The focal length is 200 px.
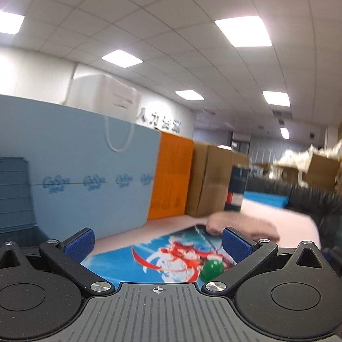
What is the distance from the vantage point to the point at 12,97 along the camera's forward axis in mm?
204

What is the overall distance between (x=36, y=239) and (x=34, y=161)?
0.122 metres

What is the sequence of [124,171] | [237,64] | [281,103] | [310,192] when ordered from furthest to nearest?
1. [281,103]
2. [237,64]
3. [310,192]
4. [124,171]

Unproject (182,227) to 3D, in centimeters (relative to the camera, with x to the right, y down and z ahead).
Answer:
(3.7, 17.2, 58.6)

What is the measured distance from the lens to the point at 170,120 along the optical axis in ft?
18.913

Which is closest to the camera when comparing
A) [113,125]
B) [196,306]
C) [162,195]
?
[196,306]

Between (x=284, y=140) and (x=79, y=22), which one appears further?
(x=284, y=140)

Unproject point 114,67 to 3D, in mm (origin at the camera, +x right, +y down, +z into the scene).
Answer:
(-1162, -2241, 3683)

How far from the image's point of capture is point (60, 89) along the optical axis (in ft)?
10.618

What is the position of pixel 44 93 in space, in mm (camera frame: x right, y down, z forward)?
(-2383, -1541, 3001)

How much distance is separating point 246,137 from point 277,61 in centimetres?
411.6

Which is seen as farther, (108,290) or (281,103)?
(281,103)

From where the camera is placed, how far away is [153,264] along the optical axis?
350mm

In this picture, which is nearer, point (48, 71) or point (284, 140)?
point (48, 71)

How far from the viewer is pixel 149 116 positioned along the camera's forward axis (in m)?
5.131

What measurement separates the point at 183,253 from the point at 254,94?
4302 millimetres

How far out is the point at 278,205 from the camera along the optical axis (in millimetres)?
1224

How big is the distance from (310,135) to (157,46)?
4902 mm

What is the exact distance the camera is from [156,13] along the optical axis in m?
1.797

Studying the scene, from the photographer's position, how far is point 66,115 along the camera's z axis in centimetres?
29.4

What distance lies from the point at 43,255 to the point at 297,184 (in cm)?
178.2

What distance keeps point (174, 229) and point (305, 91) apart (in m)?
3.757

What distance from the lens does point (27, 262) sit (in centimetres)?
6.3
